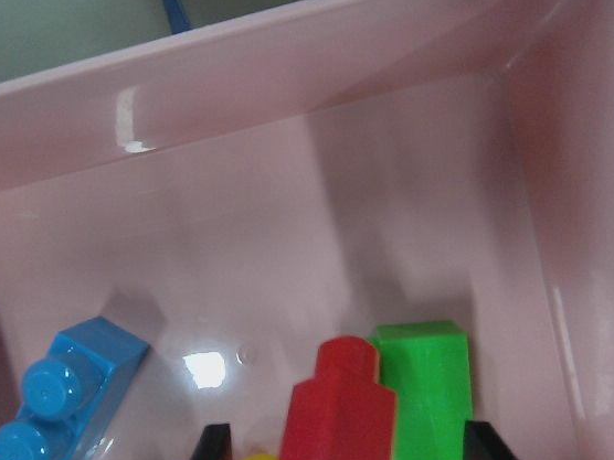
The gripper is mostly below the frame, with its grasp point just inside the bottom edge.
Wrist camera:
After going 1 inch forward, am I still short of the green block? Write 1 for yes and 0 for no.
1
